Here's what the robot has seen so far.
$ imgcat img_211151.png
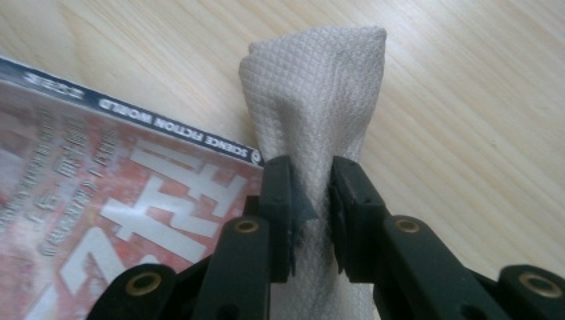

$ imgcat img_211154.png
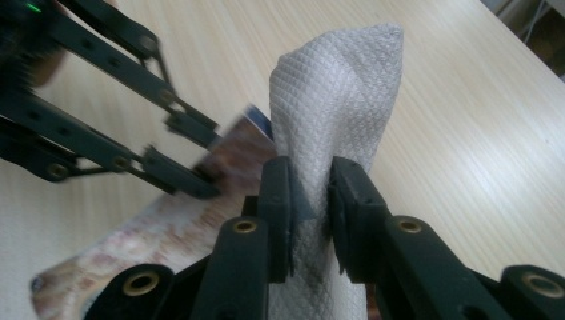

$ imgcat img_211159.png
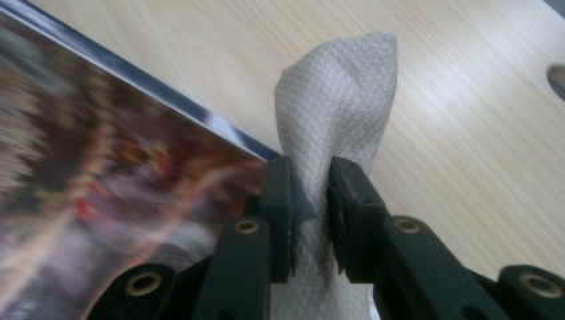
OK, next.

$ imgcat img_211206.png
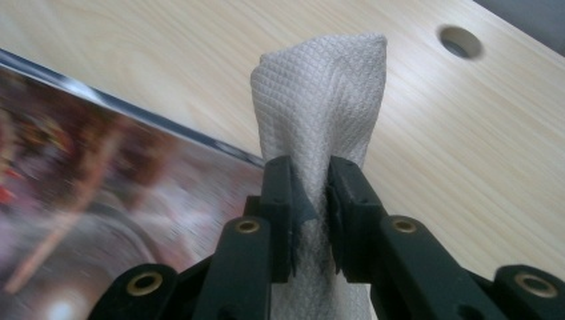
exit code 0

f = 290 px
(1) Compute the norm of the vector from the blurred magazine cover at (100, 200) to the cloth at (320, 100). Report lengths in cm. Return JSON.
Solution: {"estimate_cm": 14.1}
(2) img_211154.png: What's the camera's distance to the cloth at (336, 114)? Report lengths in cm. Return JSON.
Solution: {"estimate_cm": 9.7}
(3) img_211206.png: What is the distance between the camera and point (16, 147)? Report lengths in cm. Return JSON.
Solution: {"estimate_cm": 17.0}
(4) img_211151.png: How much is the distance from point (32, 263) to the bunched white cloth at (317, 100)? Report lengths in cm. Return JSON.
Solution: {"estimate_cm": 11.2}
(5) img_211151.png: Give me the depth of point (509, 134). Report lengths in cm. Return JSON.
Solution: {"estimate_cm": 16.7}
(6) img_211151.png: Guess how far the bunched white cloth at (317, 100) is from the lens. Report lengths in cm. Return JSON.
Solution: {"estimate_cm": 9.3}
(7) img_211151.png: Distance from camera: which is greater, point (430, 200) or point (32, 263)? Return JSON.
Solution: {"estimate": "point (430, 200)"}
